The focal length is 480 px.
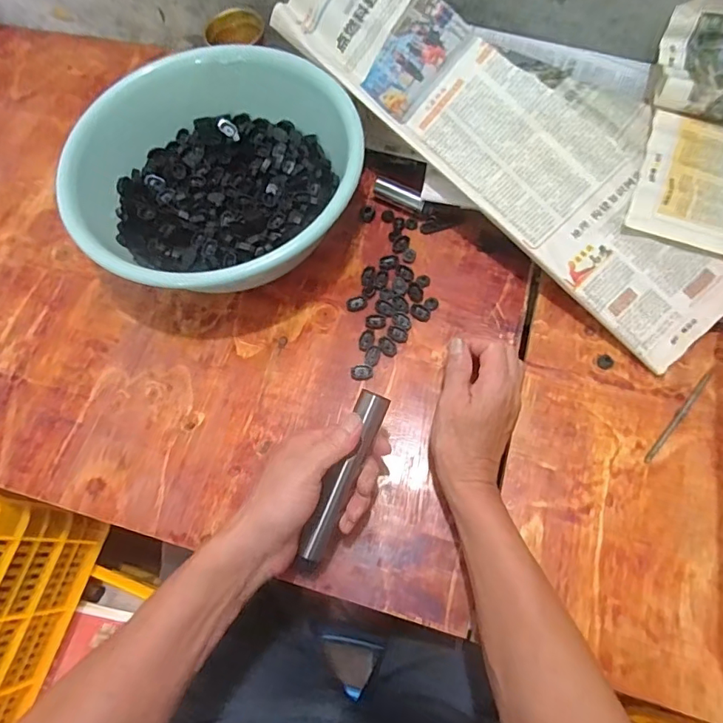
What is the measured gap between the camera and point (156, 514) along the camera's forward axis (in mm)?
445

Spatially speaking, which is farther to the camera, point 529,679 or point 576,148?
point 576,148

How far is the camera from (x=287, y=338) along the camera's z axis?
0.505 meters

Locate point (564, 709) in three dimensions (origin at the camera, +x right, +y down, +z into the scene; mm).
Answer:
(125, 214, 298)

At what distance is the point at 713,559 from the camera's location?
40.3 cm

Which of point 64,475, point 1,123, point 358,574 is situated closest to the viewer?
point 358,574

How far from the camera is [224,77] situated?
54.2 cm

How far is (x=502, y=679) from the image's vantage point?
1.080 feet

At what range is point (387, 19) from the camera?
49.0 cm

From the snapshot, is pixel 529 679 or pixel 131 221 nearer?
pixel 529 679

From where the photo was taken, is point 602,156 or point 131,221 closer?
point 602,156

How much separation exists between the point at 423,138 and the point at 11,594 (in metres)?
0.743

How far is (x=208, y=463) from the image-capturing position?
46.2 cm

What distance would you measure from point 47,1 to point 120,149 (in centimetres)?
35.6

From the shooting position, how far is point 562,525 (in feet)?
1.379

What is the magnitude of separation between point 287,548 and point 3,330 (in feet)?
1.361

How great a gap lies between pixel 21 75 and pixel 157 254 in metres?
0.424

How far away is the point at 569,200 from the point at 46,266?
577mm

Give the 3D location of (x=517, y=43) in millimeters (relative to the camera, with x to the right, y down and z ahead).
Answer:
(172, -352, 537)

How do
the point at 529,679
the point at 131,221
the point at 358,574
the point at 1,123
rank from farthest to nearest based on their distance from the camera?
the point at 1,123 > the point at 131,221 > the point at 358,574 > the point at 529,679

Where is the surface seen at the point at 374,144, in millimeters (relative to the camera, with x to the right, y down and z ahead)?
(15, -249, 556)

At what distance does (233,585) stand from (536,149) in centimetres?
47.1

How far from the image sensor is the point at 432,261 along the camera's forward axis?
53.1 centimetres
